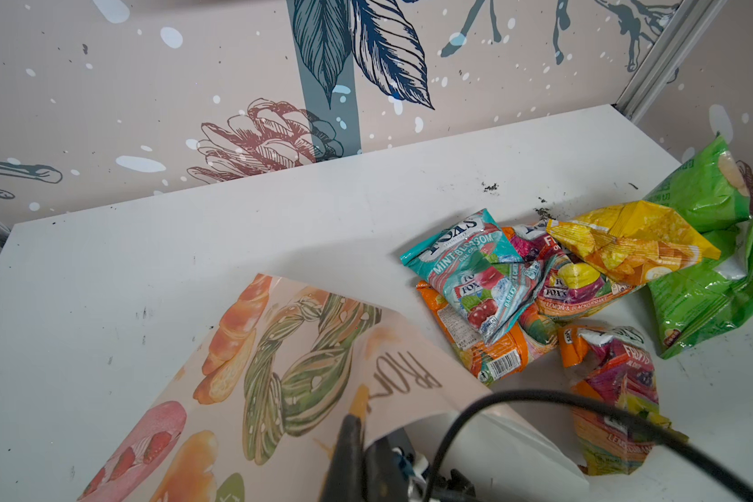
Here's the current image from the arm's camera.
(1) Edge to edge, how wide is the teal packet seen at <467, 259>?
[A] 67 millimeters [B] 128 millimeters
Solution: B
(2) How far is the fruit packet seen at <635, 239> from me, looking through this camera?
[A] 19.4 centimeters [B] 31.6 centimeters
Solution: B
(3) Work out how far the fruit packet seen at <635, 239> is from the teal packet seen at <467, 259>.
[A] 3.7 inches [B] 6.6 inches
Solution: B
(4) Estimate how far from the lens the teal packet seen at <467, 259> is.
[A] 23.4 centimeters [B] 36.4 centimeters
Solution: B
